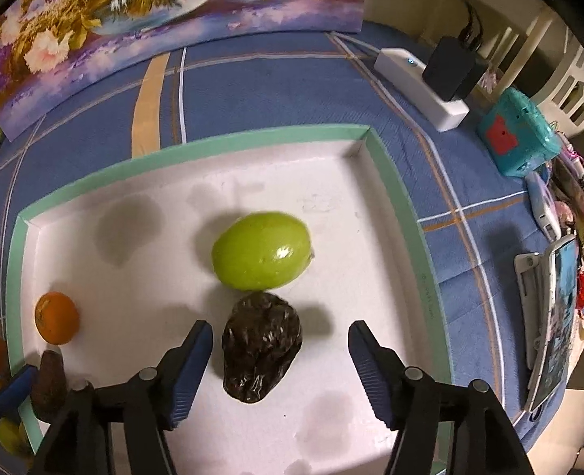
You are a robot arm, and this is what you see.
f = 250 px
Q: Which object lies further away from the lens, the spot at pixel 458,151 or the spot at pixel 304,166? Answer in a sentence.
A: Of the spot at pixel 458,151 and the spot at pixel 304,166, the more remote from the camera is the spot at pixel 458,151.
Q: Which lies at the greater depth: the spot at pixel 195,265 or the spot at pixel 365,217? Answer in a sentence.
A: Of the pair the spot at pixel 195,265 and the spot at pixel 365,217, the one farther out is the spot at pixel 365,217.
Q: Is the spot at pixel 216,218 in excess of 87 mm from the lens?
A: yes
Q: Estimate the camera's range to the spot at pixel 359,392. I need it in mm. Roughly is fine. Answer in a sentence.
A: Relative to the camera, the spot at pixel 359,392 sits at a depth of 118 mm.
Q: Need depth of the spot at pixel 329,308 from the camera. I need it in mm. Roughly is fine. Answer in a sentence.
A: Measured from the camera, the spot at pixel 329,308 is 134 mm away.
